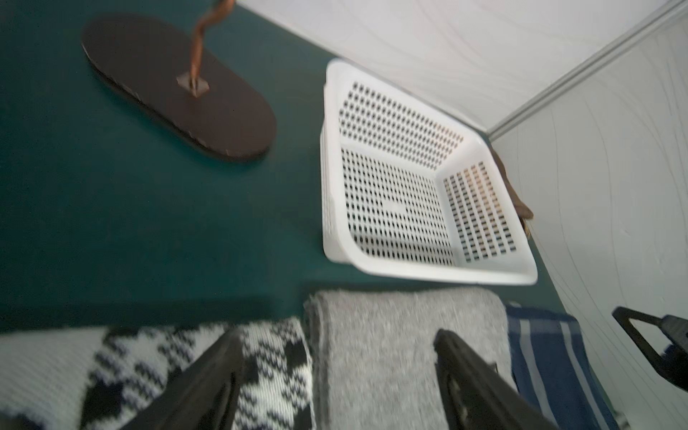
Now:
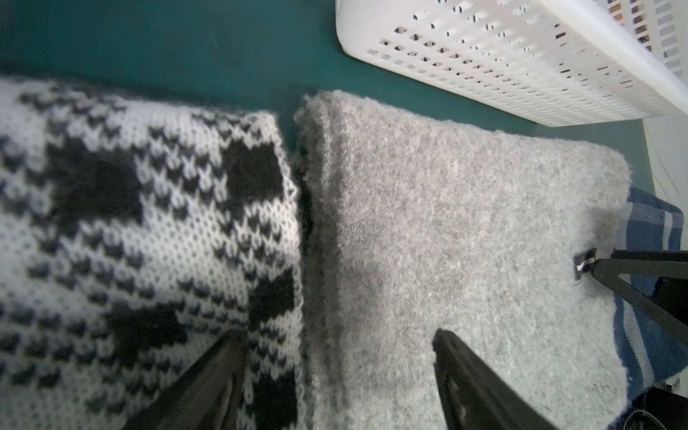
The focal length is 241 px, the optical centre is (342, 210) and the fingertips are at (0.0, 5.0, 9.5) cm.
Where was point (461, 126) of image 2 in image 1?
[392, 297]
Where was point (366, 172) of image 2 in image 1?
[340, 339]
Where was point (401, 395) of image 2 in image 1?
out of view
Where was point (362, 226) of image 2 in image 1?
[340, 369]
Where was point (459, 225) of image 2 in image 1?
[394, 361]
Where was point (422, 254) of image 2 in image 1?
[374, 382]
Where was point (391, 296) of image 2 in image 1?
[358, 411]
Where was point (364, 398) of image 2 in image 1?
out of view
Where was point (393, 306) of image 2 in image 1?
[359, 418]
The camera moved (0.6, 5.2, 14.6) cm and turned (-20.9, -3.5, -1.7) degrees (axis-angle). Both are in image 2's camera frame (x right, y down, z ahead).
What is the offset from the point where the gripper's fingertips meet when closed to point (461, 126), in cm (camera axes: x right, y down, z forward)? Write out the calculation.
Match in image 1: (392, 297)
Lens distortion: small, but non-square pixels can throw off triangulation
Depth by eye: about 15.5 cm
Right of the camera: about 7.7 cm
Down from the camera: about -5.1 cm
From the fingertips = (right, down, depth) - fingertips = (7.7, -5.1, 15.5) - (0.0, 5.0, 9.5) = (7.7, -10.1, 6.0) cm
Would the fingertips close on that exact spot? no
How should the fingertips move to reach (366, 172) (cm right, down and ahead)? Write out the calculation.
Match in image 1: (340, 339)
Lens distortion: small, but non-square pixels can throw off triangulation
Depth by eye: about 12.1 cm
Right of the camera = (x - centre x) * depth / focal length = (366 - 342) * 12.1 / 241 = 1.2 cm
Down from the camera = (y - centre y) * depth / focal length = (172 - 210) * 12.1 / 241 = -1.9 cm
From the fingertips = (right, down, depth) - fingertips = (1.2, -1.9, 12.1) - (0.0, 5.0, 9.5) = (1.2, -6.9, 2.6) cm
Would the fingertips close on that exact spot? no
